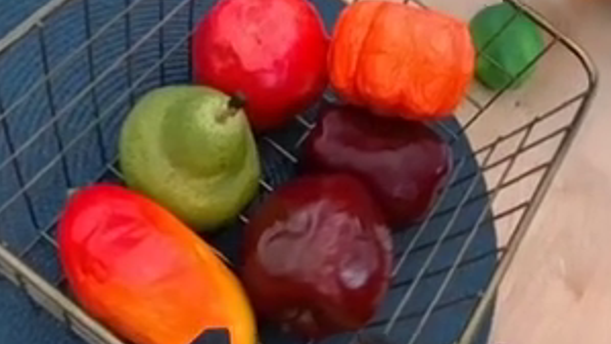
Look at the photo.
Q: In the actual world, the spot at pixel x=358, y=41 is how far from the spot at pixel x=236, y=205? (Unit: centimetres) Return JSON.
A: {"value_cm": 10.4}
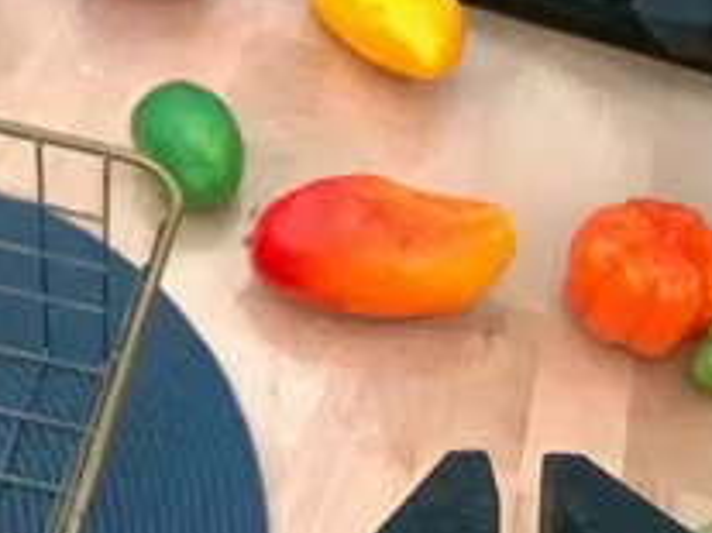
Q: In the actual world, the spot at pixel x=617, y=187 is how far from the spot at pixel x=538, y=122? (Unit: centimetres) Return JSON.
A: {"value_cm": 5.8}
